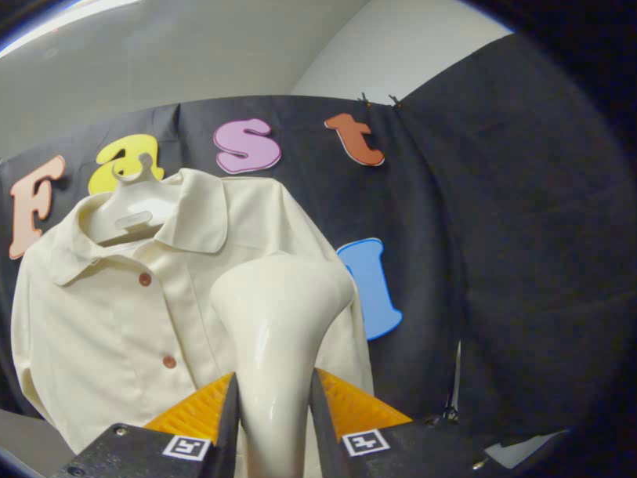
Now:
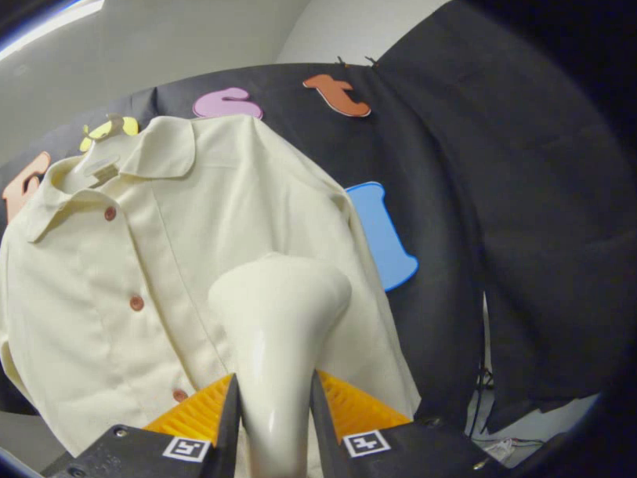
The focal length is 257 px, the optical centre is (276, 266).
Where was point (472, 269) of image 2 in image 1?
[451, 323]
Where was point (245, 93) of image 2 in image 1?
[267, 127]
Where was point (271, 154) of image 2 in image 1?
[294, 237]
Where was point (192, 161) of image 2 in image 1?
[224, 237]
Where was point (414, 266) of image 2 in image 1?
[398, 319]
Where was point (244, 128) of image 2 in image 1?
[273, 201]
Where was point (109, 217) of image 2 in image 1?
[144, 282]
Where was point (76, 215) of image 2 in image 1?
[108, 270]
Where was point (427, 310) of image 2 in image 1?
[403, 359]
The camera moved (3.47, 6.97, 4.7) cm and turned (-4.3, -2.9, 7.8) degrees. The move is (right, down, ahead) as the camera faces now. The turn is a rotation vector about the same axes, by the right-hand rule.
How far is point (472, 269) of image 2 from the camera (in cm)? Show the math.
In image 1: (451, 323)
Lens distortion: too large to triangulate
Depth by eye ≈ 61.5 cm
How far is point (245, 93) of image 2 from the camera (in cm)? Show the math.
In image 1: (267, 127)
Lens distortion: too large to triangulate
Depth by eye ≈ 64.5 cm
